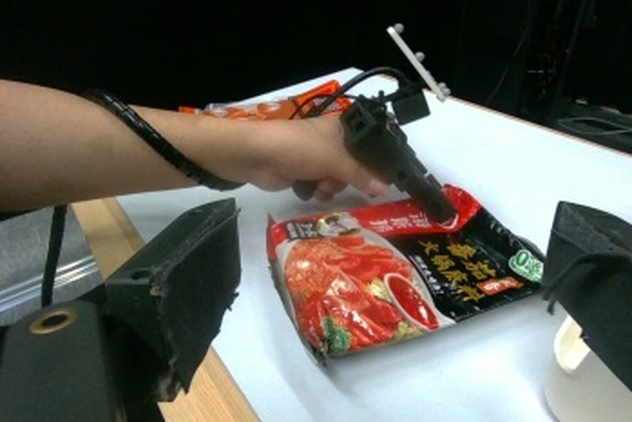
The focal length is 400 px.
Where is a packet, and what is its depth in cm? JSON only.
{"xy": [386, 276], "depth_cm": 28.5}
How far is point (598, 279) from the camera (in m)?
0.079
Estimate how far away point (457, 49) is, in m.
1.506
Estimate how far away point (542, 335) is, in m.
0.280
